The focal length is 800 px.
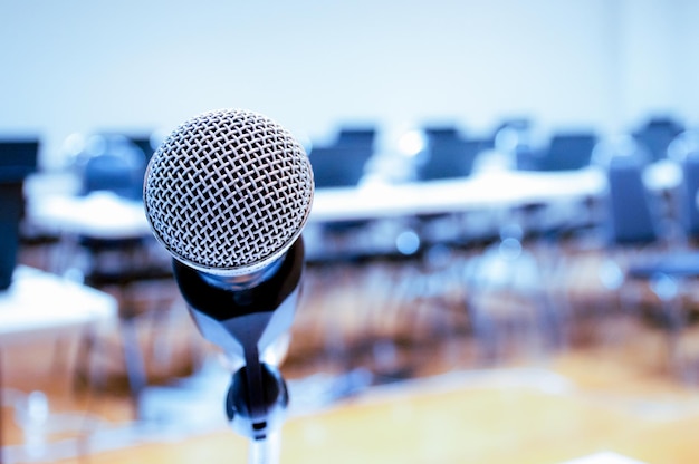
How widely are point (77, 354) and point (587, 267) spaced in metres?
4.02

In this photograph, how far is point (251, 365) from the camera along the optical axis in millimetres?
462

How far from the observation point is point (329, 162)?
381cm

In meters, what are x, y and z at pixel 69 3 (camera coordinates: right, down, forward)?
(-2.30, -1.88, 6.55)

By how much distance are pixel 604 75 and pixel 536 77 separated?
1.01 meters

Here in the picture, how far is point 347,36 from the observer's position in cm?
789

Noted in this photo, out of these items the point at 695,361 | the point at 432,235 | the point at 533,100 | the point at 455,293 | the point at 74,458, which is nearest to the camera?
the point at 74,458

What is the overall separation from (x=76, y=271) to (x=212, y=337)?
12.7 ft

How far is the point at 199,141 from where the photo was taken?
42 cm

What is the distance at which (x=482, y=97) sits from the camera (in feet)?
28.8

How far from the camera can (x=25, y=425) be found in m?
3.01

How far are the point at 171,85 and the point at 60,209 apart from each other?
360cm

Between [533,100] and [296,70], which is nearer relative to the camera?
[296,70]

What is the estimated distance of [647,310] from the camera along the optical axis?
15.5 ft

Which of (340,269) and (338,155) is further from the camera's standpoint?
(340,269)

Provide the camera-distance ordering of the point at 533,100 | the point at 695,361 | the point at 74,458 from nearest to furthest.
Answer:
the point at 74,458, the point at 695,361, the point at 533,100

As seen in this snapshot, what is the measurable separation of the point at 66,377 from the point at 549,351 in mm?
2331

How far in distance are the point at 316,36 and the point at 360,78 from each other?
0.61 metres

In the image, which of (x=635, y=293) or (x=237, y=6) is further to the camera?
(x=237, y=6)

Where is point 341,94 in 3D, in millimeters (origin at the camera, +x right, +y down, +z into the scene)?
(-82, -1356, 7836)

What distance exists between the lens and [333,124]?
7820 millimetres

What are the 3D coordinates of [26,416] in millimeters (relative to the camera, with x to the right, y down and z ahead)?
(-1267, 724, 3123)

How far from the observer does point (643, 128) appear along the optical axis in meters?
7.13
